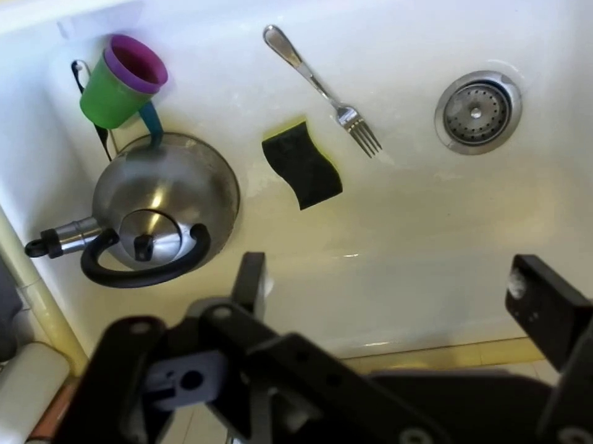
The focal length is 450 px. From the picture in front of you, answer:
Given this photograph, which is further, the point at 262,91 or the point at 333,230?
the point at 333,230

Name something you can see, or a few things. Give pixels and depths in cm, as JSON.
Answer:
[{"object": "wavy black-and-yellow foam sponge", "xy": [303, 164], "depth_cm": 62.6}, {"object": "glossy white sink", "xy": [457, 216], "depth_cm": 66.5}]

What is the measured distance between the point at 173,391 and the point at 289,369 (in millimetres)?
42

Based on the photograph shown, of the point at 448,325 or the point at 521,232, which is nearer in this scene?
the point at 448,325

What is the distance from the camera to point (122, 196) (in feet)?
1.83

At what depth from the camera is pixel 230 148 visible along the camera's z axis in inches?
25.24

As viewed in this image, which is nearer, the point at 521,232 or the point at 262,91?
the point at 262,91

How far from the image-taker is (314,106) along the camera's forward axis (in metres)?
0.60

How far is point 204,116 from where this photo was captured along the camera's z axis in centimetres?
62.2

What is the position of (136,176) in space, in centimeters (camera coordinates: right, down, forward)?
(-19.8, -5.6, 56.3)

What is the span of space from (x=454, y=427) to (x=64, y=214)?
62.9 centimetres

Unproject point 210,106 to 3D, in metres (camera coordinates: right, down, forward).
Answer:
(-0.117, -0.156, 0.615)

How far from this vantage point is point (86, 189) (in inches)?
25.52

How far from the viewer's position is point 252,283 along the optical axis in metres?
0.13

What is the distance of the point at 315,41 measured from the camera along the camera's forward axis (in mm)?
566

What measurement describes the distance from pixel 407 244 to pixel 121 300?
43.9 cm

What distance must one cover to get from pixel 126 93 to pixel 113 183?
11.2 cm

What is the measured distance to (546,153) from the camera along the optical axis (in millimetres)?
611
